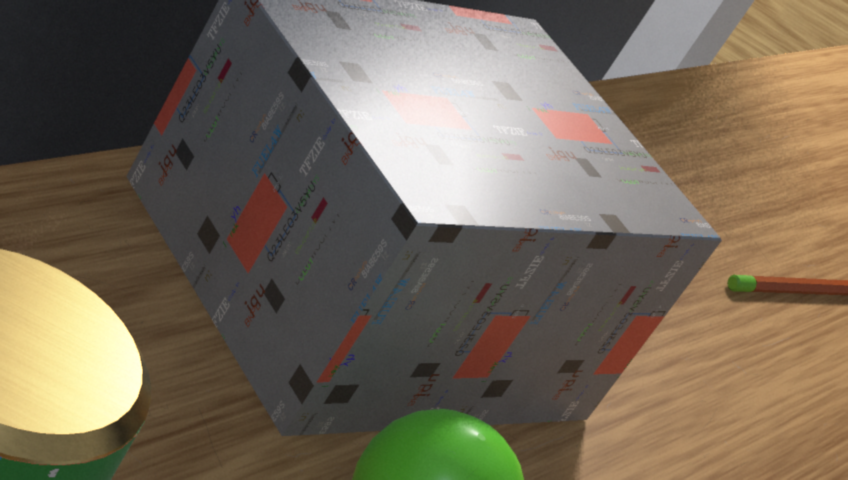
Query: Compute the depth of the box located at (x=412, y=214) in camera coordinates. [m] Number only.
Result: 0.571
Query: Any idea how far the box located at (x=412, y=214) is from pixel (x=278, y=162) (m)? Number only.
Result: 0.070
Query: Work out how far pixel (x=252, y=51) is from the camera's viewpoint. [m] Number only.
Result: 0.634
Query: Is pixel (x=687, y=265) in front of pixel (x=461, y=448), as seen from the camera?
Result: nope
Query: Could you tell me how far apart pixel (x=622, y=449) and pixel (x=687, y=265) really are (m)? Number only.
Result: 0.088
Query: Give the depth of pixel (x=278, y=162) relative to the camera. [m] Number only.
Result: 0.621
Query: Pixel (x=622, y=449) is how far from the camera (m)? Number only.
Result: 0.717
